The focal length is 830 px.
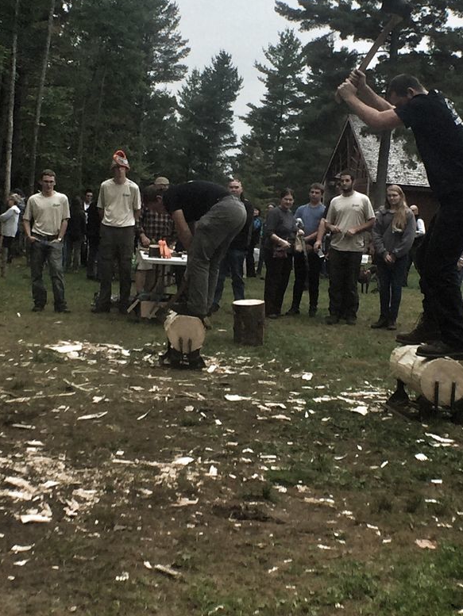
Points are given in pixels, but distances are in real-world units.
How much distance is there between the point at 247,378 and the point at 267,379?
0.61ft

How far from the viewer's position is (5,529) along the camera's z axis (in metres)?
3.96

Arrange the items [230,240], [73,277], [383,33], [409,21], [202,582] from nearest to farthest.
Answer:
[202,582]
[383,33]
[230,240]
[73,277]
[409,21]

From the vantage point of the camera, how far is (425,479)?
4.97 m

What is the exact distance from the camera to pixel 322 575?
3546mm

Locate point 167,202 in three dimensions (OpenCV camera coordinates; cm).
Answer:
(-65, -108, 842)

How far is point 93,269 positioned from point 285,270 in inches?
259

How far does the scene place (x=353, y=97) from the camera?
18.9 ft

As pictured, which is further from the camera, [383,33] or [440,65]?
[440,65]

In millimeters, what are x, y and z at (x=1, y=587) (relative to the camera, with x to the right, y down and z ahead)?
(-907, 1101, 3358)

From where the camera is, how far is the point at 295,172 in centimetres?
4333

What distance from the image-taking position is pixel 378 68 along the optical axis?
28679mm

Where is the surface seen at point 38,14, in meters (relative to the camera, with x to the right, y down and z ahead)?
(-6.52, -9.93, 27.88)

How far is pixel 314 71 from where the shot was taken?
30.9m

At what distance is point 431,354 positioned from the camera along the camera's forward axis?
20.1 ft

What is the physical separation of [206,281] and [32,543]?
15.4ft

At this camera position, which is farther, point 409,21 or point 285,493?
point 409,21

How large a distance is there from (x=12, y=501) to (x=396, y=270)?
28.3 ft

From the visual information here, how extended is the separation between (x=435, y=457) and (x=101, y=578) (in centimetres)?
272

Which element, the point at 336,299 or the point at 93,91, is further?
the point at 93,91

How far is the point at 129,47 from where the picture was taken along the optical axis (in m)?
33.8

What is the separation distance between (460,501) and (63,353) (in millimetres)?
4961

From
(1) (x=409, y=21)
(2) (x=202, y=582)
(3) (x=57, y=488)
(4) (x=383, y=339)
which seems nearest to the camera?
(2) (x=202, y=582)
